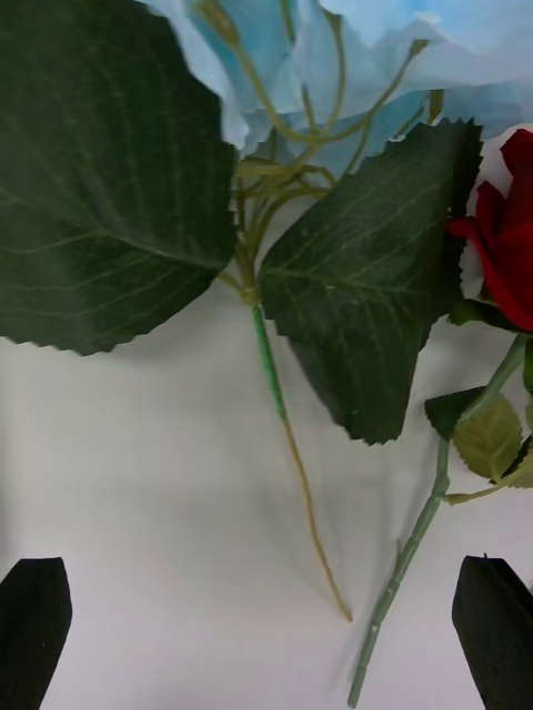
In this photo, of the point at [20, 176] and the stem seen at [291, 445], the more distant one is the stem seen at [291, 445].
Out of the point at [52, 656] and the point at [341, 459], the one further from the camera is the point at [341, 459].
The actual distance between the point at [20, 176] and the stem seen at [291, 445] is close to 143 millimeters.
Measured from the camera, the point at [369, 237] is 105 millimeters away.
The camera's distance to the point at [263, 462] is greater than its distance to the point at [227, 205] by 84 millimeters.
Relative to the camera, the point at [92, 543] sits at a depth of 200 millimeters.
